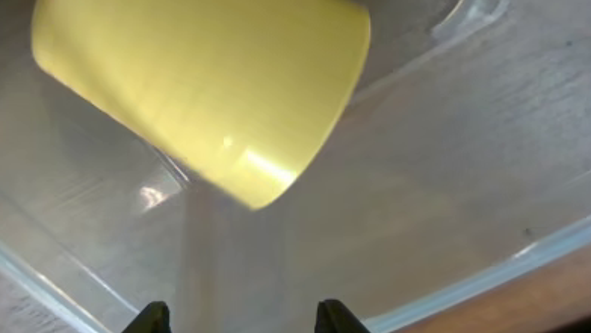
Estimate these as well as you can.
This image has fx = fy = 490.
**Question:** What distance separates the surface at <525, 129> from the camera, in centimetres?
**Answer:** Roughly 24.2 centimetres from the viewpoint.

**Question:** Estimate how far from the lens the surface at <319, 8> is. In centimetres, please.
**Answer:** Approximately 12.6 centimetres.

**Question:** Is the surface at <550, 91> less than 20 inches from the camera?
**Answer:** Yes.

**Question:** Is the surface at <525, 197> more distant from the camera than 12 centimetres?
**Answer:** Yes.

